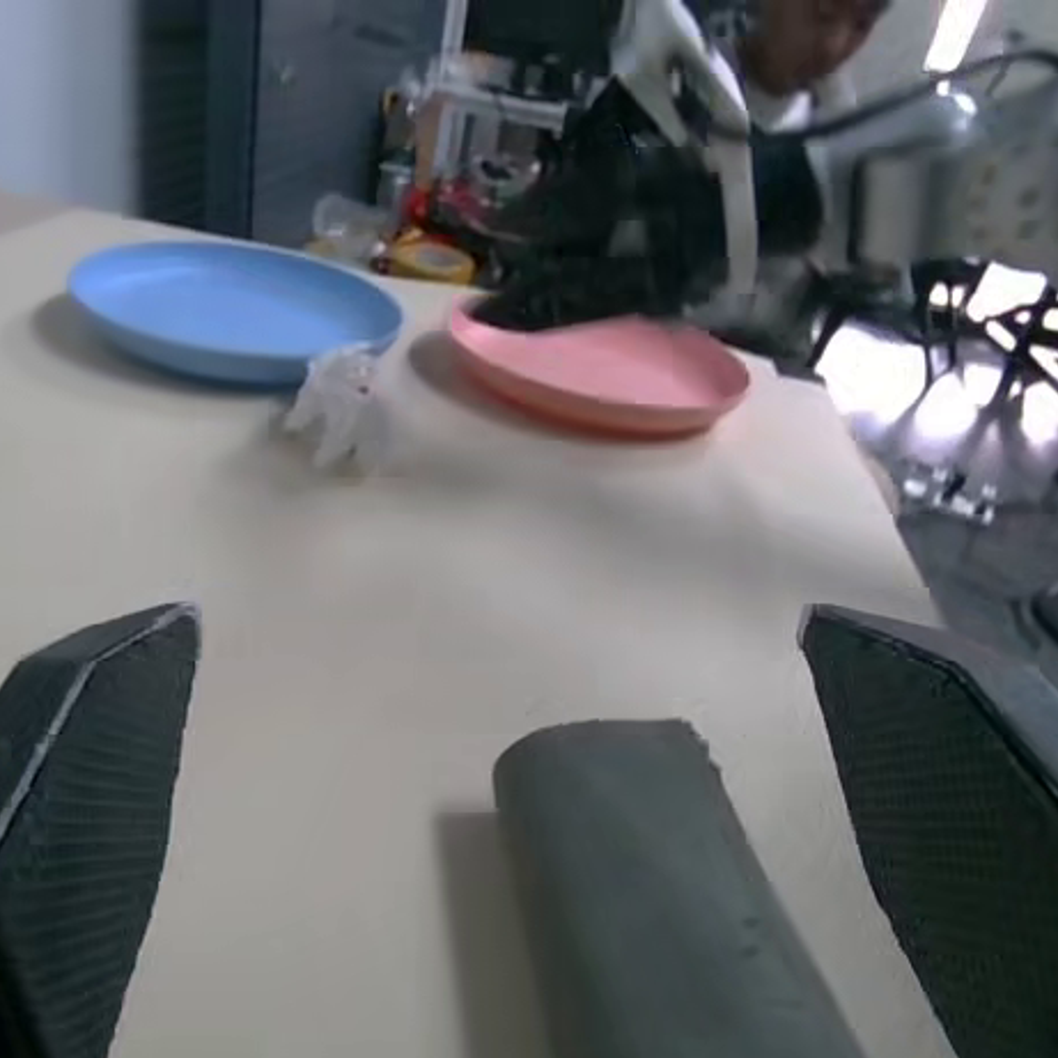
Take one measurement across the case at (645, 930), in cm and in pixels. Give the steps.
Real size ≈ 5.7 cm
Opposite edges: (532, 957), (778, 899)
Size in the image = √((778 − 532)² + (957 − 899)²) = 253 px
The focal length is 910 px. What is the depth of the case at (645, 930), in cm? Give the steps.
Distance = focal length × real size ÷ size in the image = 910 × 5.7 ÷ 253 = 20.5 cm
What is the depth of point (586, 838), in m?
0.21
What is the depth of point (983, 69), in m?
0.36
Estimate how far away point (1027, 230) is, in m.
0.35
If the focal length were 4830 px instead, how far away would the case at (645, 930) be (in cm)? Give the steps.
Distance = focal length × real size ÷ size in the image = 4830 × 5.7 ÷ 253 = 108.8 cm
